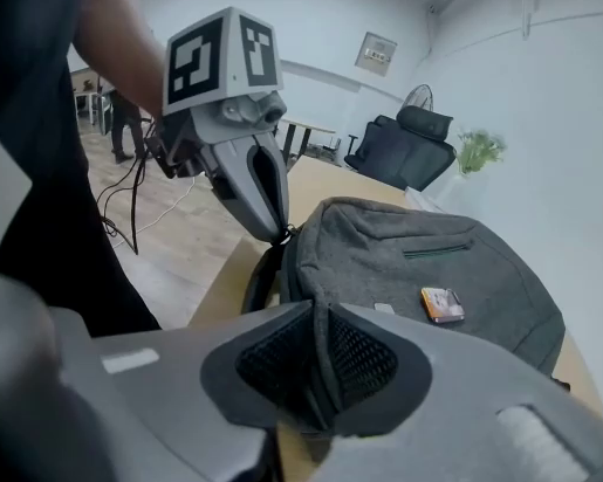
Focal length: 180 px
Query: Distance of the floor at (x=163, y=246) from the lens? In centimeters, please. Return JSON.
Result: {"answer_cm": 104.6}
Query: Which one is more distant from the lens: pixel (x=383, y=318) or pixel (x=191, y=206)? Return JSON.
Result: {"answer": "pixel (x=191, y=206)"}
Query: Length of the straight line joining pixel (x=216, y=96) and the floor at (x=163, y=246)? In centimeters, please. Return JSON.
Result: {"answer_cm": 129.7}
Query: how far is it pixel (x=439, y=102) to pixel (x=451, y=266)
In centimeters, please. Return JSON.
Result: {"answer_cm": 192.6}
